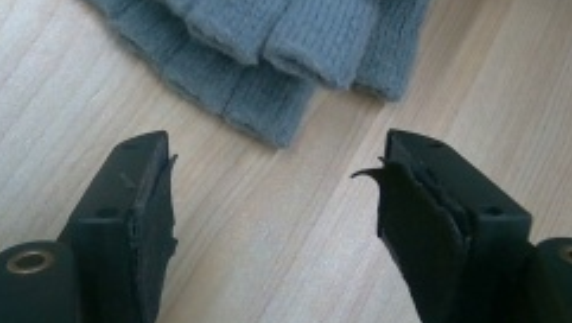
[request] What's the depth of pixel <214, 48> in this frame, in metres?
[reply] Around 0.171m
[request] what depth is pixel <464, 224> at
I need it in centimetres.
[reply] Around 7.7cm
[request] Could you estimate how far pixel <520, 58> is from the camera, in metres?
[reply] Around 0.221m
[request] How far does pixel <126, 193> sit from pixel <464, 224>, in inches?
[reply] Around 2.1in
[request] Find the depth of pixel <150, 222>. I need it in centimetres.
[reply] Around 8.5cm
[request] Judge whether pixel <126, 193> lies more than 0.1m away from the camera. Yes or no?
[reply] No
